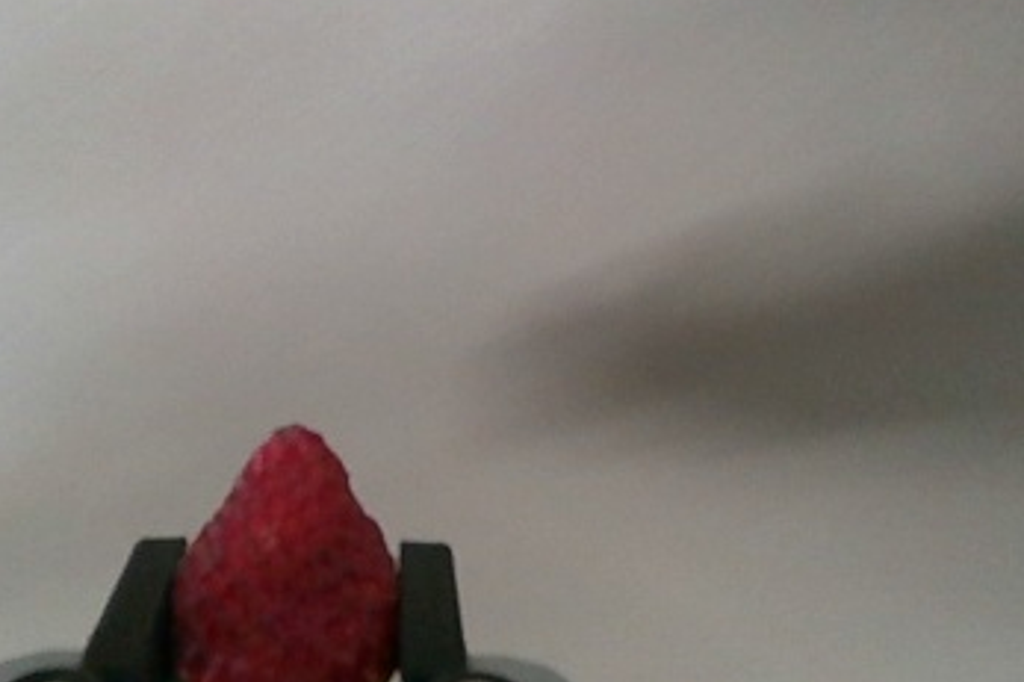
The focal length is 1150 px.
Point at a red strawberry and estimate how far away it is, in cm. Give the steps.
Pixel: (290, 574)
Edge pixels: (175, 589), (396, 589)
Apparent size = 396 - 175 = 221 px
Physical size ≈ 2.7 cm
Distance = focal length × physical size / apparent size = 1150 × 2.7 / 221 = 14.0 cm
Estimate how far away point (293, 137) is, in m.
0.226
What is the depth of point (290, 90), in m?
0.223
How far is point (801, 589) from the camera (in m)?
0.215
